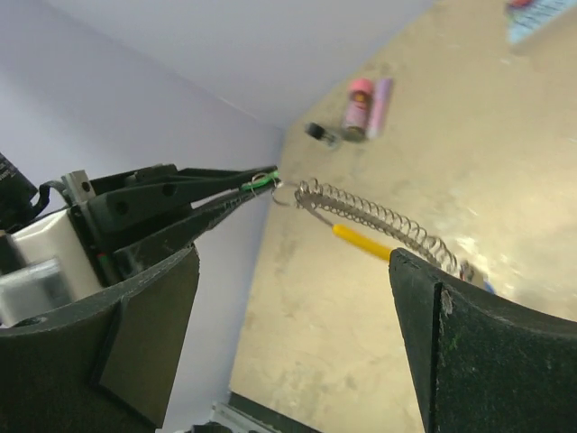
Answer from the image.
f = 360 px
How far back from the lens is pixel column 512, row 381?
~6.6 cm
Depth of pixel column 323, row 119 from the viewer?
~84.2 cm
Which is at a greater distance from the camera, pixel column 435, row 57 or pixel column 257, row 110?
pixel column 257, row 110
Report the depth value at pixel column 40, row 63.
~74.8 cm
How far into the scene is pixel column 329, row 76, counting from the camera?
~83.1 cm
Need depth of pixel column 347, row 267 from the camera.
~56.4 cm
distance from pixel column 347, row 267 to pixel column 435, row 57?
~36.1 cm
